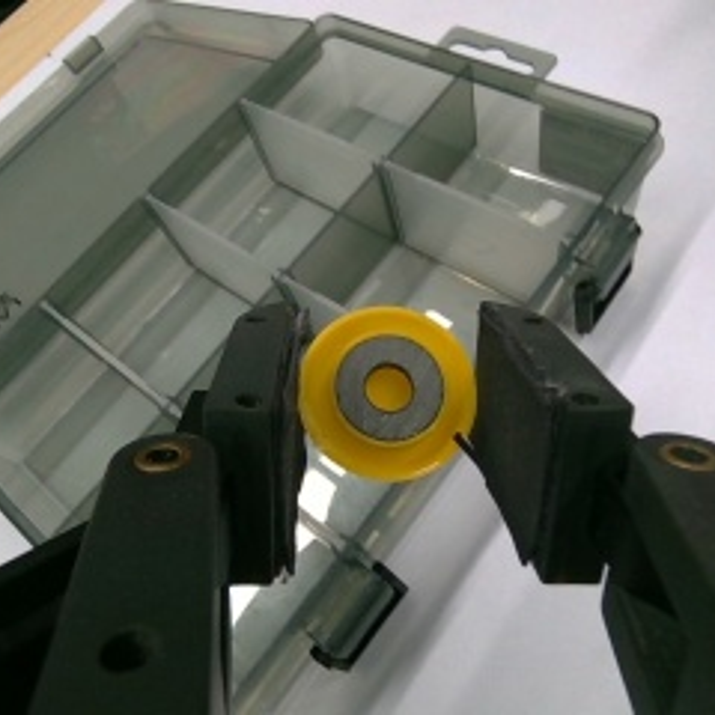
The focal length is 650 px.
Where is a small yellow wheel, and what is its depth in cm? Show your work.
Position in the image: (385, 394)
Opposite edges: (387, 308), (387, 481)
Apparent size = 481 − 308 = 173 px
Real size ≈ 2.6 cm
Distance from the camera = focal length × real size ÷ apparent size = 650 × 2.6 ÷ 173 = 9.8 cm
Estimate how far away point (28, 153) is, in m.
0.30
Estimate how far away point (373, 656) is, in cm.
17.3
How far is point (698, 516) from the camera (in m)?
0.06
